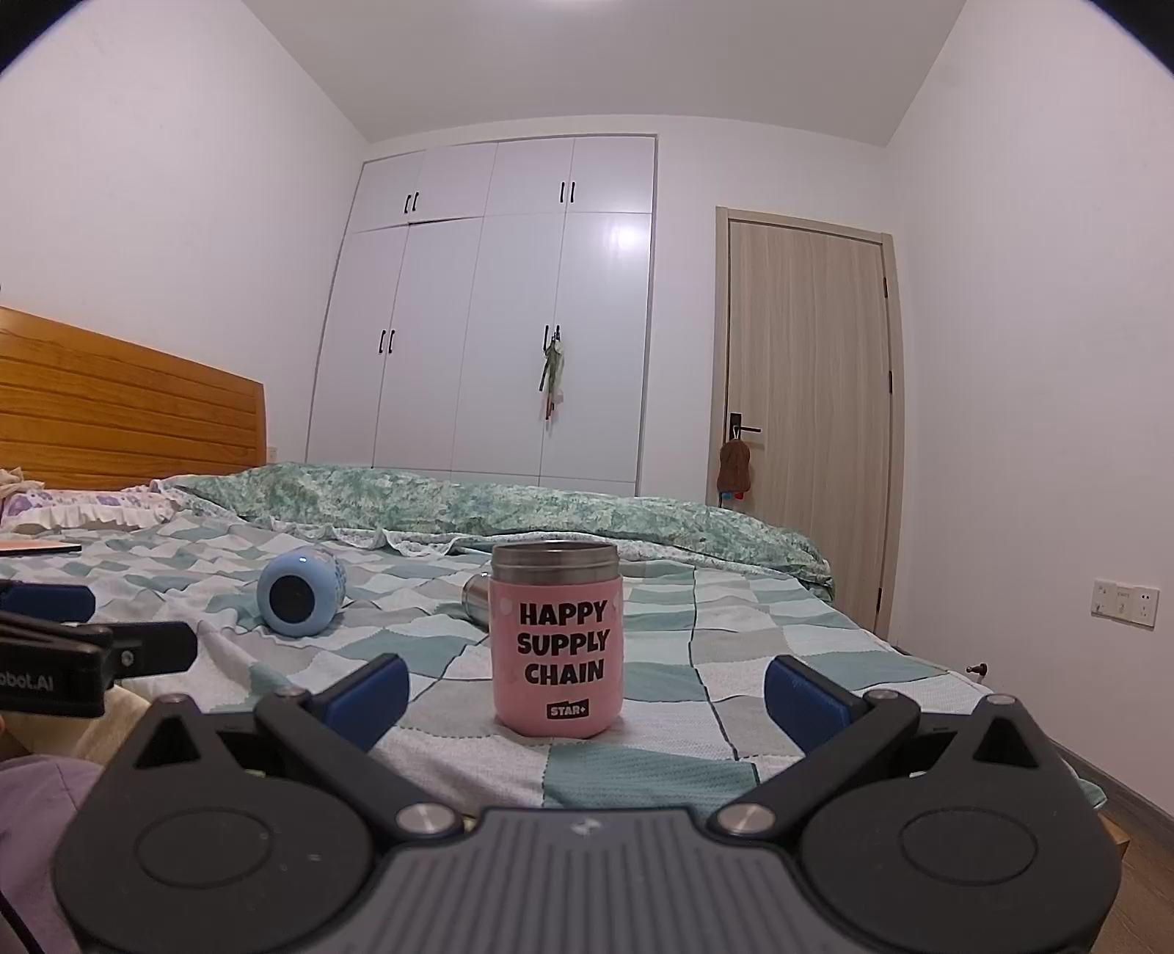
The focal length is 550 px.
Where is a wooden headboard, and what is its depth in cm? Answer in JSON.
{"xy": [177, 412], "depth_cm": 154.8}
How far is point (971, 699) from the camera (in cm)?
29.6
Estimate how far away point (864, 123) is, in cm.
202.1
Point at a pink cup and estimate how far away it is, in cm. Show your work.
Pixel: (556, 594)
Edge pixels: (490, 639), (622, 639)
Span in pixels = 622 - 490 = 132 px
Physical span ≈ 7.6 cm
Distance from the camera = focal length · physical span / span in pixels = 550 · 7.6 / 132 = 31.7 cm
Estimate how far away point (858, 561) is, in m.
2.250
